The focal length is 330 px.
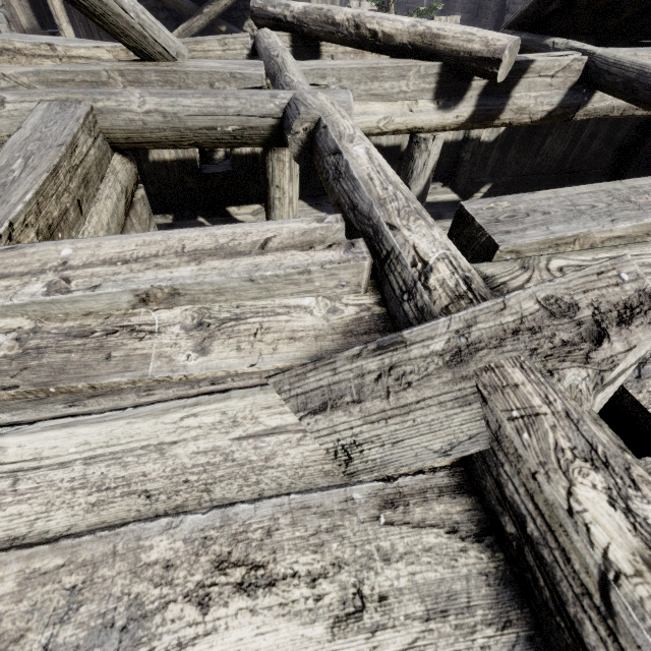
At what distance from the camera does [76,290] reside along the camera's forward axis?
123 centimetres

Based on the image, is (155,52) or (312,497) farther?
(155,52)

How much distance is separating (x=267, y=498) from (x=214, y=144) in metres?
3.14

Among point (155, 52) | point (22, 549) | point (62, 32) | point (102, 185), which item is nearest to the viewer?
point (22, 549)

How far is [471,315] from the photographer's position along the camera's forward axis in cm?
103

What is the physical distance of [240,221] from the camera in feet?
24.2

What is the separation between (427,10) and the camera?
13531 mm

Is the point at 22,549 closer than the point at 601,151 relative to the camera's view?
Yes

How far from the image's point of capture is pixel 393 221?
1475 mm

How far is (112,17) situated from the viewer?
3340mm

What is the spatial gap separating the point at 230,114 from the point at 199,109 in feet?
0.82

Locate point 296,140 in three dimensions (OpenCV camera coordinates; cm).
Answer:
(-23, -148, 262)

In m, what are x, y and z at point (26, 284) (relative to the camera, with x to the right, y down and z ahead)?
(-1.15, -0.16, 1.26)

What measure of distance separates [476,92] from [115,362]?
576cm

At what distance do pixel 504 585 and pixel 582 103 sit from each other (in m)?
6.86

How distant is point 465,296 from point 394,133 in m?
4.74

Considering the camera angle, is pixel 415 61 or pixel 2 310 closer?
pixel 2 310

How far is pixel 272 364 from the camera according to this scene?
1.17 meters

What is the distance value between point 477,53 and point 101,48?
578 cm

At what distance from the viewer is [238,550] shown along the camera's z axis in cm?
78

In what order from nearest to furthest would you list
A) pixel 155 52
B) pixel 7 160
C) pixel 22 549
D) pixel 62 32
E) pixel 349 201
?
pixel 22 549 → pixel 349 201 → pixel 7 160 → pixel 155 52 → pixel 62 32

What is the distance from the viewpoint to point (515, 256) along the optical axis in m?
1.44

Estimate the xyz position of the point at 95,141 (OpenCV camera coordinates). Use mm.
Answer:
(-1817, -1448, 2566)
